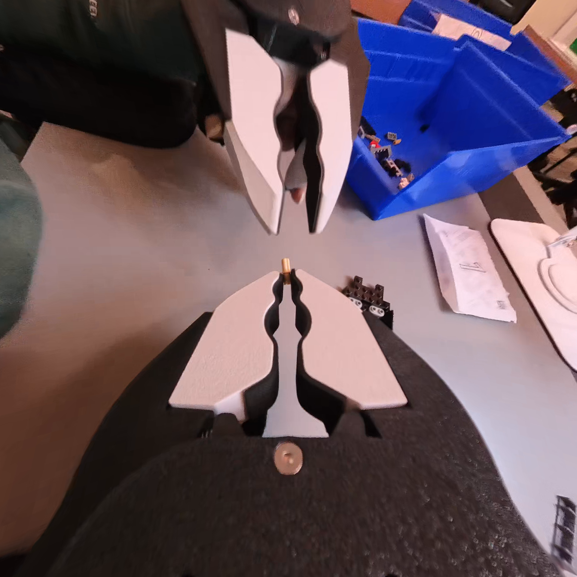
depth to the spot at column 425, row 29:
20.5 in
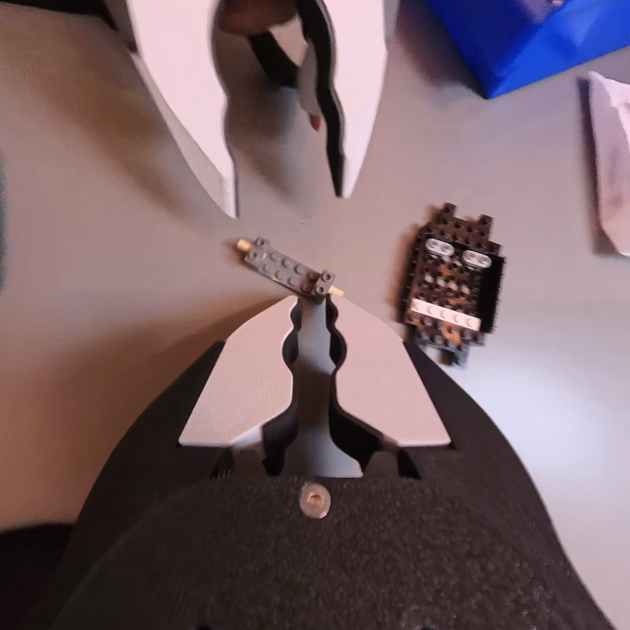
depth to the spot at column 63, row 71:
6.4 in
